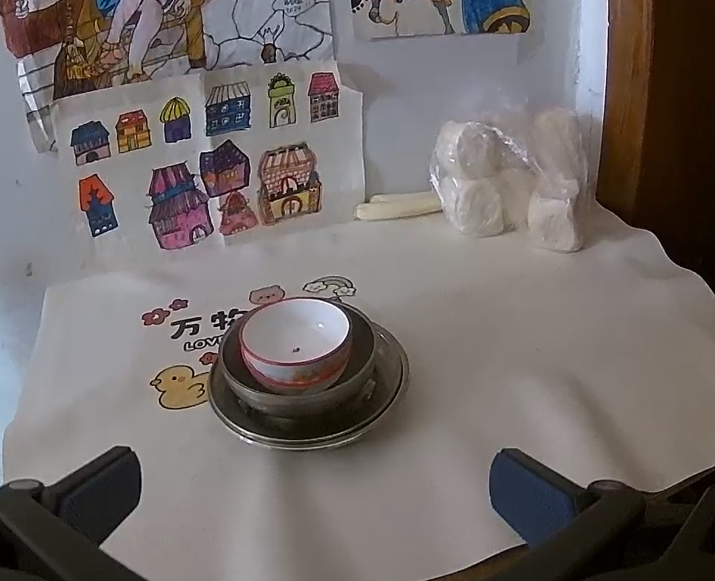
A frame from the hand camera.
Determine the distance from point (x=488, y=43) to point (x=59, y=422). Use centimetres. 68.8 cm.
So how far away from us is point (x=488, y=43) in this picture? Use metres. 0.674 m.
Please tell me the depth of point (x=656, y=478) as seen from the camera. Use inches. 14.4 in.
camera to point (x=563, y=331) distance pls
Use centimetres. 52.2 cm.
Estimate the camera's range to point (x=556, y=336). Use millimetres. 518 mm.
